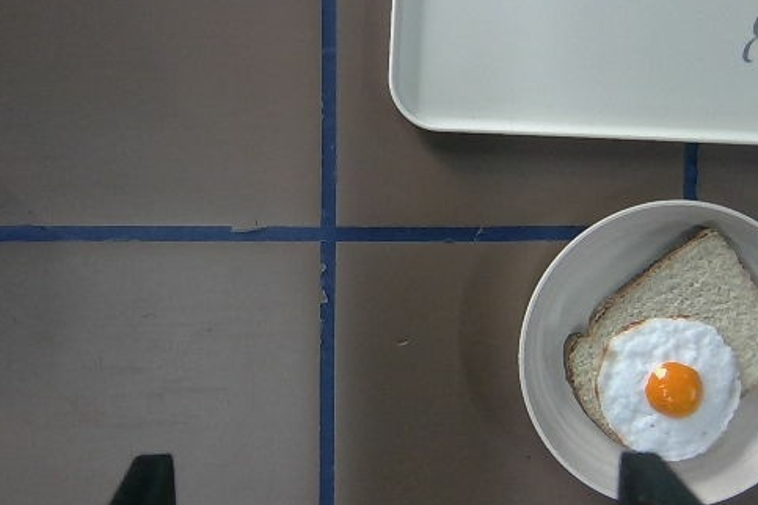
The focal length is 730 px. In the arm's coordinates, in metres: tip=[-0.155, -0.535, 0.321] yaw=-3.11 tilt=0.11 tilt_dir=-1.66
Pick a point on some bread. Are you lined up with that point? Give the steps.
Bread: at (700, 283)
Where the gripper would land: (351, 295)
Error right in the picture ~ 0.222 m
Error up in the picture ~ 0.006 m
Picture right, in the arm's axes = (cos(yaw), sin(yaw)) = (cos(-3.11), sin(-3.11)) = (-1.000, -0.032)
Picture up, in the arm's axes = (-sin(yaw), cos(yaw)) = (0.032, -1.000)
Move = error right * picture right + error up * picture up = 0.222 * (-1.000, -0.032) + 0.006 * (0.032, -1.000) = (-0.222, -0.013) m
Goal = tip + move = (-0.155, -0.535) + (-0.222, -0.013) = (-0.377, -0.548) m
Length of the move = sqrt((-0.222)**2 + (-0.013)**2) = 0.222 m
Lined up (within 0.02 m)? 0.222 >= 0.02, so no
